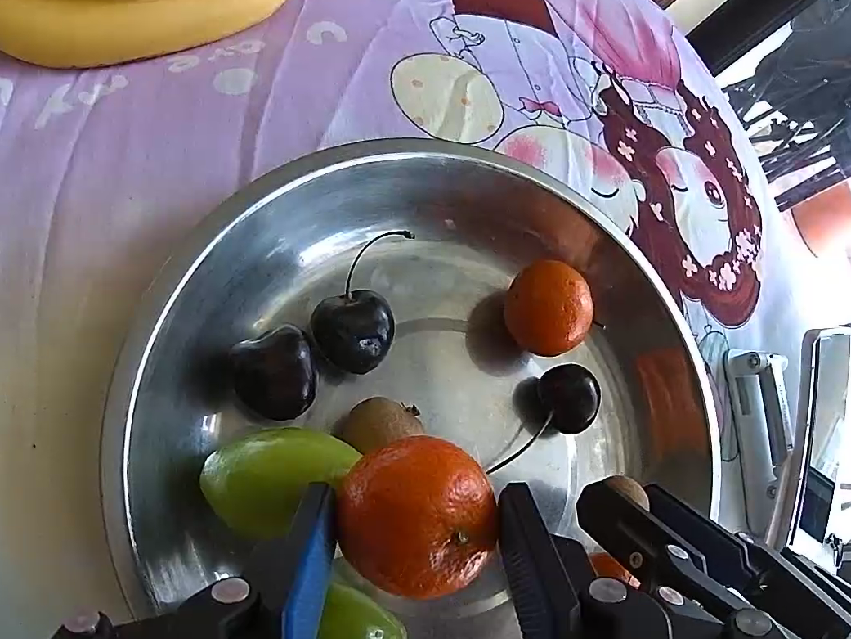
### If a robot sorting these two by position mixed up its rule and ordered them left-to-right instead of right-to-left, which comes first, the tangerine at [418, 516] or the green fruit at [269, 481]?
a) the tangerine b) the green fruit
b

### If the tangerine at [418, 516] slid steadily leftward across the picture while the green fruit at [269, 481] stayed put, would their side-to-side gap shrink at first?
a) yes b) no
a

